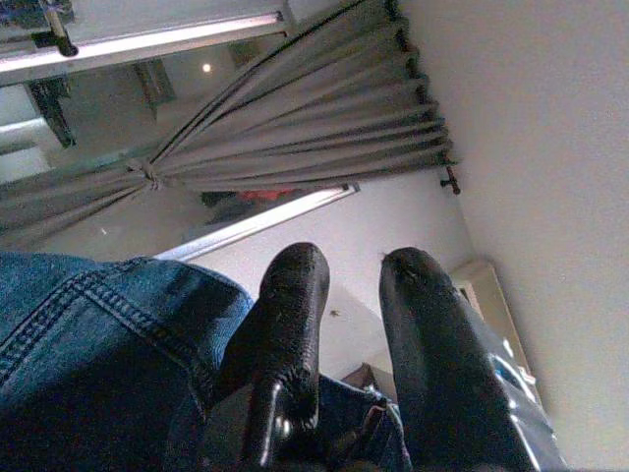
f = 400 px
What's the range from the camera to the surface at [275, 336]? Close to 0.065 m.
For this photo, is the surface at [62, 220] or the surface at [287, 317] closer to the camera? Going with the surface at [287, 317].
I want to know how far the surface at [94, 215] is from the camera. That's 1.217 m.
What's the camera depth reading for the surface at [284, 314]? The camera is 0.068 m from the surface at [284, 314].
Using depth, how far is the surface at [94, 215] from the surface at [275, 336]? 1.338 m
